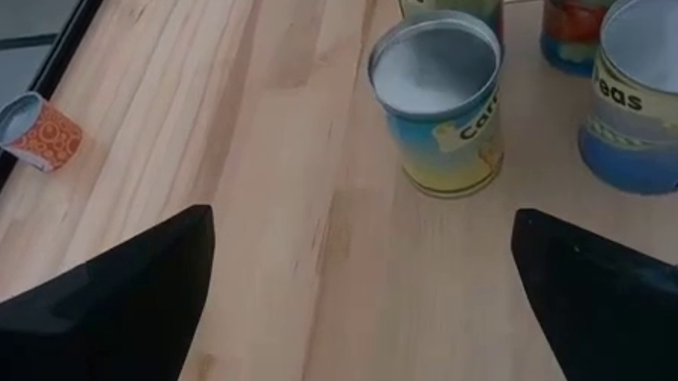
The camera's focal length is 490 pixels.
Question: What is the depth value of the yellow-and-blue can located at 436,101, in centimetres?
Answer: Roughly 24.4 centimetres.

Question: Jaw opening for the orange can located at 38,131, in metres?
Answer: Best guess: 0.084 metres.

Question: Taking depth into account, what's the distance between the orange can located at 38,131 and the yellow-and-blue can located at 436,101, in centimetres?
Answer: Straight line: 43.7 centimetres.

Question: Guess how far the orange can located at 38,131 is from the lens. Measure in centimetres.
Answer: Looks like 50.0 centimetres.

